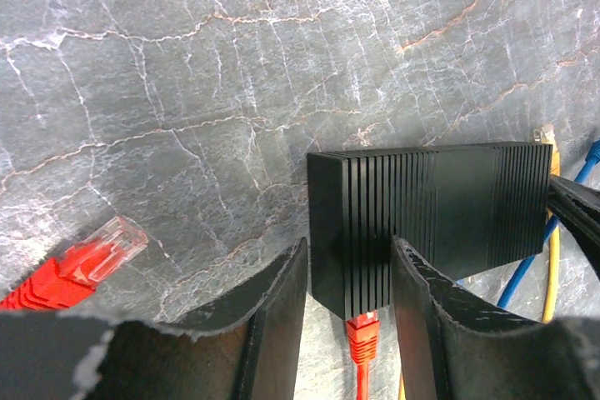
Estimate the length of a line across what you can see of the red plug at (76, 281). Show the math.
Physical size ≈ 1.3 cm
Endpoints: (61, 259), (87, 297)
Size in the image = √((87 − 61)² + (297 − 259)²) = 46 px
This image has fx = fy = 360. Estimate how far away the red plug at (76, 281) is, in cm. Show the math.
Distance from the camera = focal length × physical size / size in the image = 360 × 1.3 / 46 = 10.2 cm
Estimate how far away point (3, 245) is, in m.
0.11
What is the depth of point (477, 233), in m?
0.18
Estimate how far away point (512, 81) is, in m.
0.22
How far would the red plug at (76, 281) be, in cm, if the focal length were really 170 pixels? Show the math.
Distance from the camera = focal length × physical size / size in the image = 170 × 1.3 / 46 = 4.8 cm
